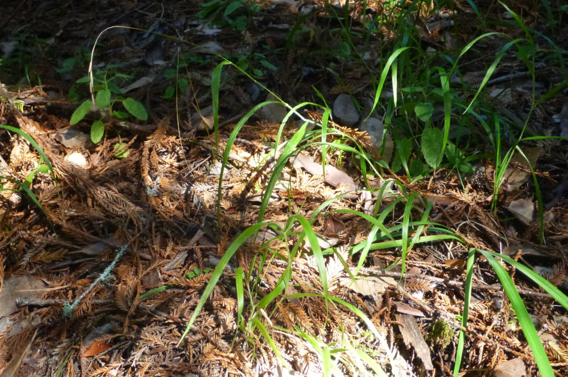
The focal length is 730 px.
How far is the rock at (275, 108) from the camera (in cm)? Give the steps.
Edge pixels: (276, 96), (265, 118)
Actual size ≈ 3.5 cm
Size in the image = √((276 - 265)² + (118 - 96)²) = 25 px
Distance = focal length × actual size / size in the image = 730 × 3.5 / 25 = 102.2 cm
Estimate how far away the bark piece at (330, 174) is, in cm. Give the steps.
Edge pixels: (291, 156), (355, 189)
Actual size ≈ 9.5 cm
Size in the image = √((355 - 291)² + (189 - 156)²) = 72 px
Distance = focal length × actual size / size in the image = 730 × 9.5 / 72 = 96.3 cm
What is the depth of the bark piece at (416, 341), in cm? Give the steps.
Edge pixels: (400, 313), (428, 370)
Actual size ≈ 7.2 cm
Size in the image = √((428 - 400)² + (370 - 313)²) = 64 px
Distance = focal length × actual size / size in the image = 730 × 7.2 / 64 = 82.1 cm
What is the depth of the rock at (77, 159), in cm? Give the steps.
Edge pixels: (65, 156), (86, 164)
Actual size ≈ 3.0 cm
Size in the image = √((86 - 65)² + (164 - 156)²) = 22 px
Distance = focal length × actual size / size in the image = 730 × 3.0 / 22 = 99.5 cm
